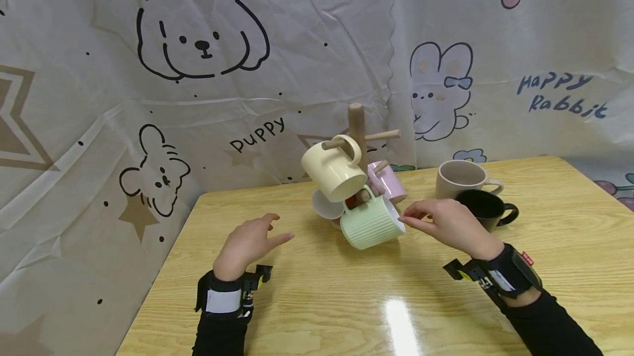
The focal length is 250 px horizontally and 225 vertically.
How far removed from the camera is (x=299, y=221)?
600 millimetres

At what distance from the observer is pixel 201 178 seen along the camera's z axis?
0.689 m

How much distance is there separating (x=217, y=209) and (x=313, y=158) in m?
0.399

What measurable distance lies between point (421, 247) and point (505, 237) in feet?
0.566

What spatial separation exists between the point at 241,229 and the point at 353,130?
247mm

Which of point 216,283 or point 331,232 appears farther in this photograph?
point 331,232

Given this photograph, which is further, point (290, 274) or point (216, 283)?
point (290, 274)

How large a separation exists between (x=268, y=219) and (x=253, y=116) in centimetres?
27.3

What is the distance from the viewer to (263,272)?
1.252 ft

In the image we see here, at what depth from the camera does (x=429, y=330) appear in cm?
38.9

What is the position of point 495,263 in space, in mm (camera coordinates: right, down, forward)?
(213, 117, 304)

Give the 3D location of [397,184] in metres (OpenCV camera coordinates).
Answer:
(0.162, 0.016, 0.531)

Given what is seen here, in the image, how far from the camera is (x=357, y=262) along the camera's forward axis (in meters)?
0.498

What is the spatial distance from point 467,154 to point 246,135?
0.573 m

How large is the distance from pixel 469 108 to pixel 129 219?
0.764 metres

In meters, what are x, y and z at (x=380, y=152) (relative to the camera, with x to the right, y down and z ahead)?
(0.152, -0.074, 0.646)

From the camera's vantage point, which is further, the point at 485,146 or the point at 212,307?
the point at 485,146

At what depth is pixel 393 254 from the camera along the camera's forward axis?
0.505m

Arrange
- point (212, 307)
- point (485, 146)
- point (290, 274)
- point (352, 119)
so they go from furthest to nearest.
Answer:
1. point (485, 146)
2. point (290, 274)
3. point (352, 119)
4. point (212, 307)

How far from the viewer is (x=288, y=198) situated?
66.6 centimetres

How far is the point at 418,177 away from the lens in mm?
664

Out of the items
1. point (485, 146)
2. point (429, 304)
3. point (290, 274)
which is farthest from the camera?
point (485, 146)

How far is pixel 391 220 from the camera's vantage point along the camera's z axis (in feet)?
1.397
